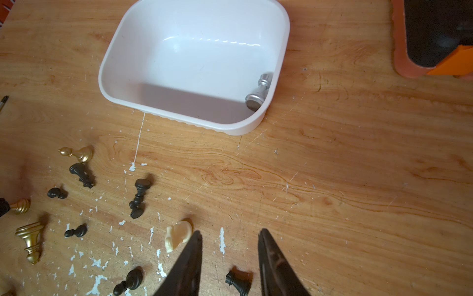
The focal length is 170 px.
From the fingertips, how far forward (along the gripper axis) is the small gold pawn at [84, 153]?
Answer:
Roughly 181 mm.
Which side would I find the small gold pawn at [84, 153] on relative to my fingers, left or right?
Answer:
Left, I think.
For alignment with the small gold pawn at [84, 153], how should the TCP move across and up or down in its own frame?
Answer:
It's 251 mm to the left and 51 mm down in the gripper's frame.
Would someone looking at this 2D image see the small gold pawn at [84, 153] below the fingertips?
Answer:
No.
